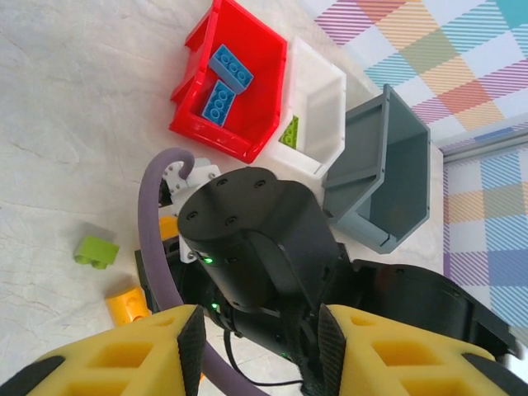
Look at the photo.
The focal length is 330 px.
If the robot collected items in top-down order as shown in the photo, which of the lime green brick @ <96, 252> or the blue brick @ <229, 69> would be collected later? Answer in JSON.
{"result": "the lime green brick"}
To crop away whatever lies beyond the lime green brick @ <96, 252>, on the side opposite the blue brick @ <229, 69>, which edge of the image would you trim, left or right? Answer in JSON.
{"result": "left"}
Moving rightward in the image from the blue brick @ <229, 69>, is the gripper heading away from or toward the lime green brick @ <96, 252>? Answer in JSON.
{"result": "away from"}
